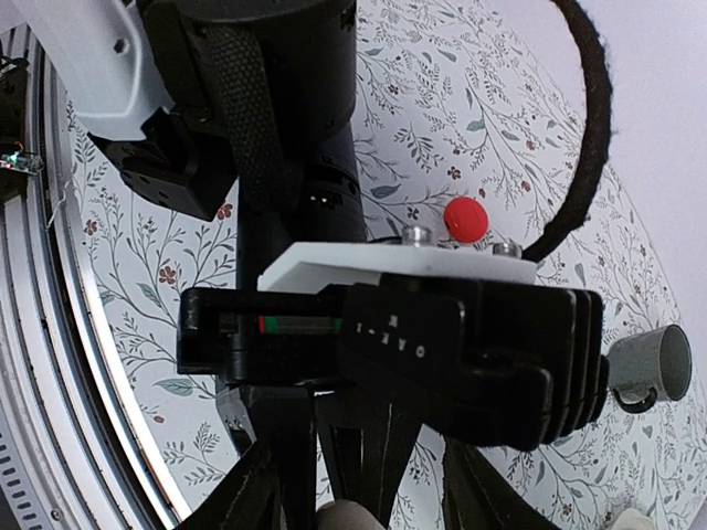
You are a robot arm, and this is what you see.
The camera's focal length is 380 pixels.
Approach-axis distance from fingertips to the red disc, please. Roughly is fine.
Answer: 0.29 metres
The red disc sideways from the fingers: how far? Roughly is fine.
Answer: right: 0.11 metres
